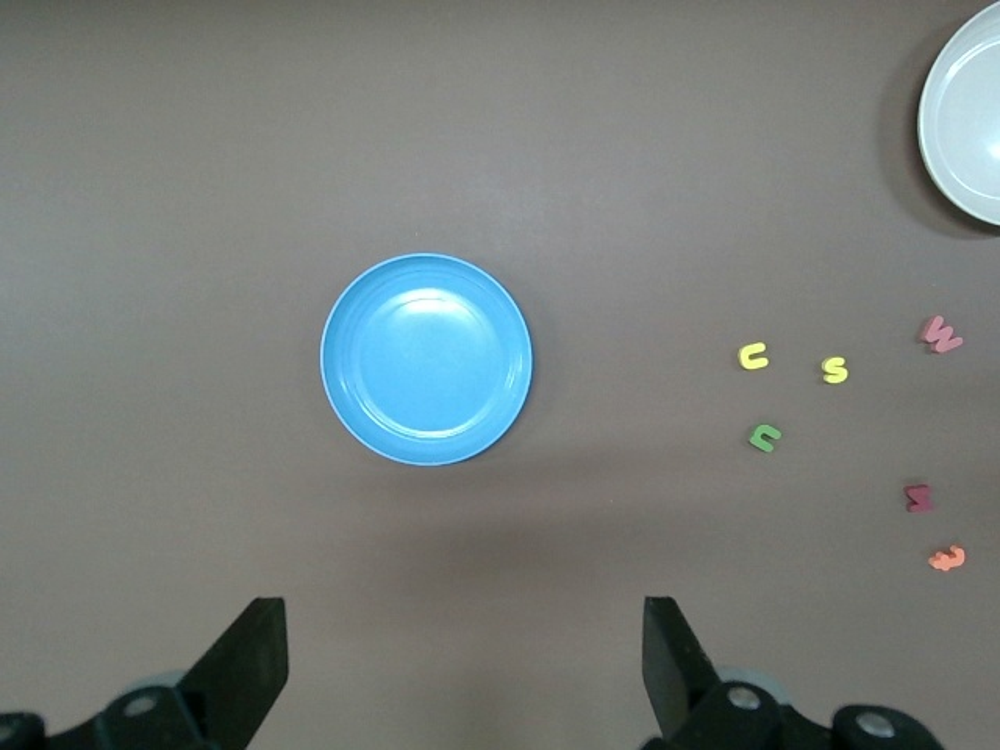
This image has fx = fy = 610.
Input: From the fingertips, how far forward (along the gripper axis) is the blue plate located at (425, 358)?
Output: Around 16.6 in forward.
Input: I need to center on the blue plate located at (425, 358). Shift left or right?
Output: Pretty sure it's left.
